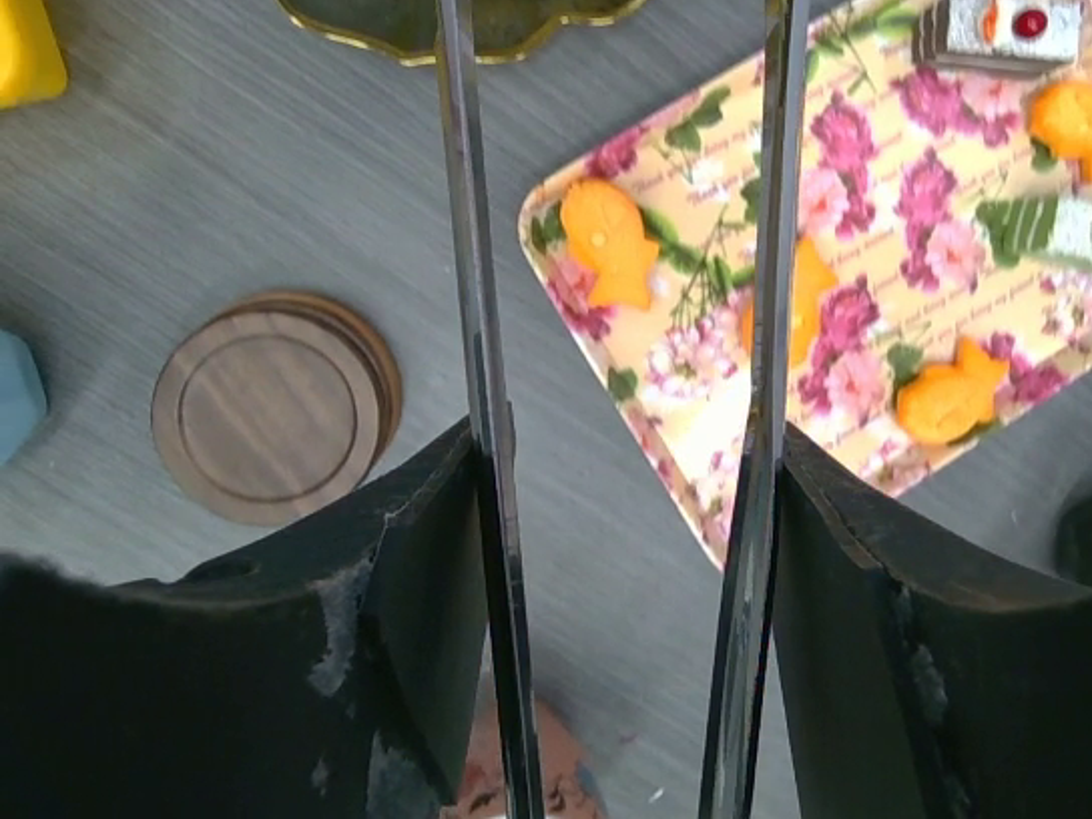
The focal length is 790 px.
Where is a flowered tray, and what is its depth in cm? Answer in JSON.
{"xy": [908, 147], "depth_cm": 37.5}
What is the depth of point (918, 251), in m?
0.380
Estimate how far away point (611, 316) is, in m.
0.362
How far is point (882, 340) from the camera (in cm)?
38.2
